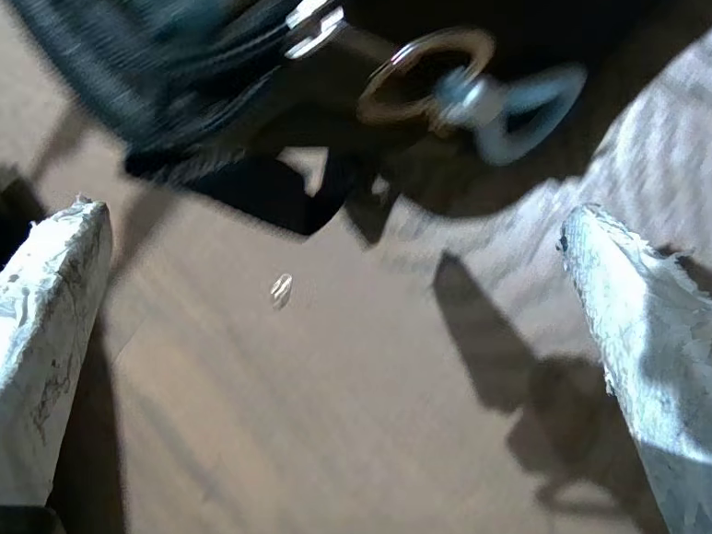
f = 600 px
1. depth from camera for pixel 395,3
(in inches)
4.4
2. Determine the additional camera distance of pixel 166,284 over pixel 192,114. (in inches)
9.6
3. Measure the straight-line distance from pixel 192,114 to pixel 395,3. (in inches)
1.8
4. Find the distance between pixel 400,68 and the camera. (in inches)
4.9
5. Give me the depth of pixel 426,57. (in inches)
5.0
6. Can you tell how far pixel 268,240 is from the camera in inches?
12.9
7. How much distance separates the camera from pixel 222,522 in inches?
14.6
